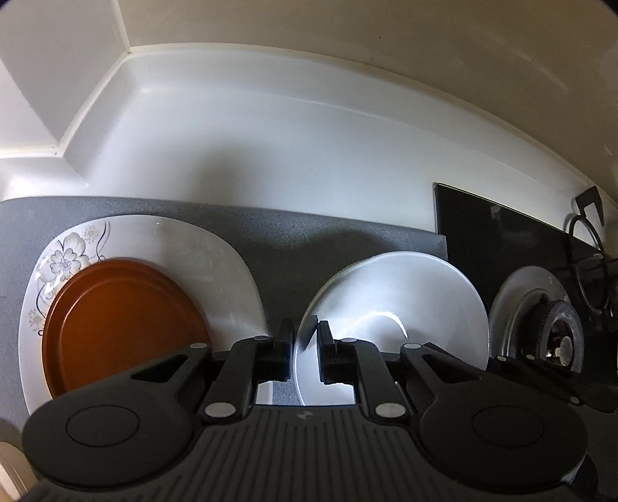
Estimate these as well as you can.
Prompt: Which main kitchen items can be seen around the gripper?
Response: White plate, brown dish, white bowl, stove burner

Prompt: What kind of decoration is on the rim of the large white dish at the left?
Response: It has a grey floral design with curling stems.

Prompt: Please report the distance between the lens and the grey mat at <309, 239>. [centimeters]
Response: It's 23.0 cm away.

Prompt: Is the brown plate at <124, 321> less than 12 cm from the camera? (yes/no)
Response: No.

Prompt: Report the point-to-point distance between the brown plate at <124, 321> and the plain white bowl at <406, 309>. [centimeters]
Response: Roughly 20.1 cm.

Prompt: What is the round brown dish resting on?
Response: A white plate

